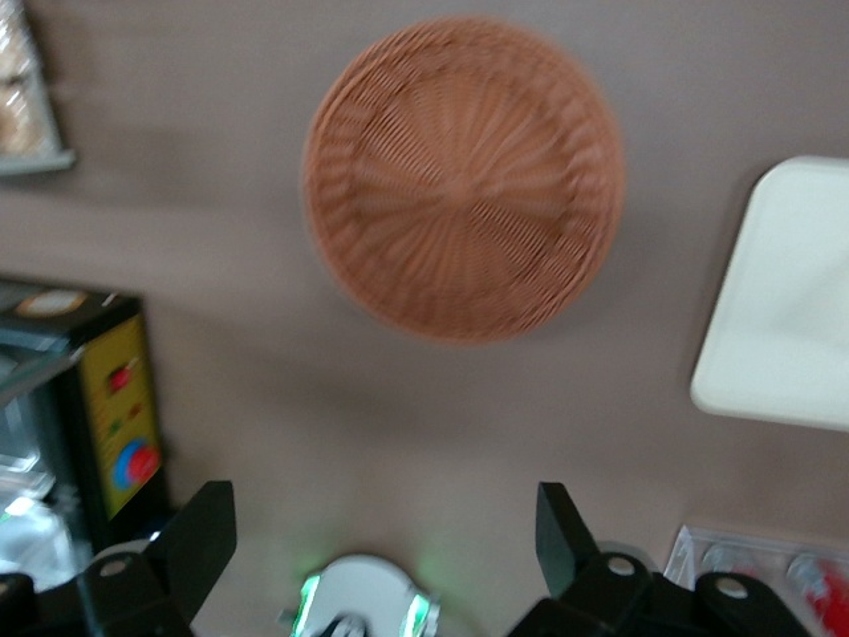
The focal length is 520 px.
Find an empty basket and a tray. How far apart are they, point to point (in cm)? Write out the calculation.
Empty basket: at (464, 179), depth ≈ 51.4 cm
Tray: at (796, 305), depth ≈ 51.5 cm
Offset across the image ≈ 35.8 cm
Depth offset = 51.5 - 51.4 = 0.1 cm
Distance = sqrt(offset across the image^2 + depth offset^2) = sqrt(35.8^2 + 0.1^2) = 35.8 cm
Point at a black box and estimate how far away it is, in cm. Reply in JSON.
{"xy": [113, 413], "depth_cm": 59.3}
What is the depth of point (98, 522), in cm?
60.9
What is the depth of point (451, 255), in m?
0.545
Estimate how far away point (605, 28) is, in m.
0.448
